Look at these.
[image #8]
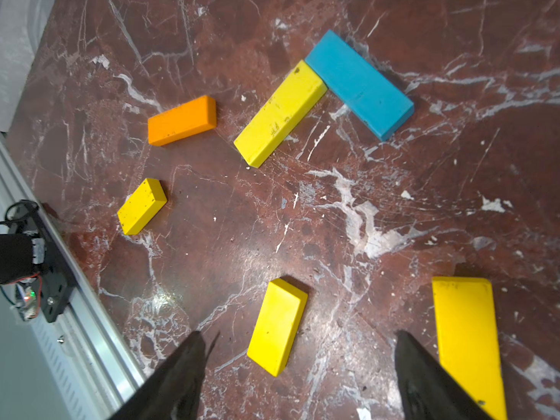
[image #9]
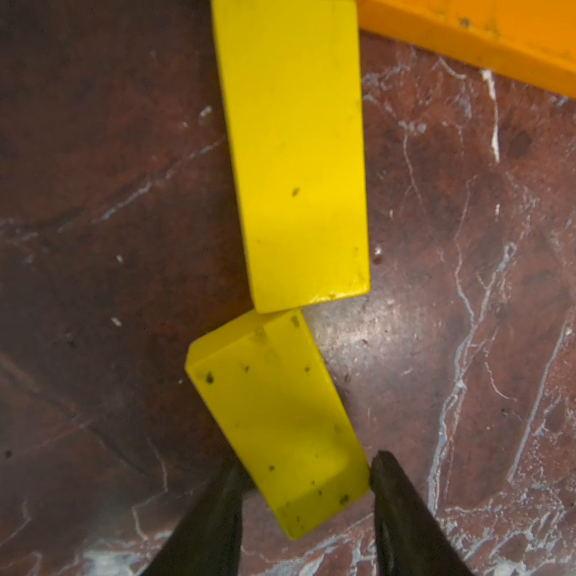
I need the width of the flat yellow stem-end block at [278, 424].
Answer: about 0.029 m
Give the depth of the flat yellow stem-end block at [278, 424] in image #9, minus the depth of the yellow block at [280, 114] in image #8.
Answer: -0.133 m
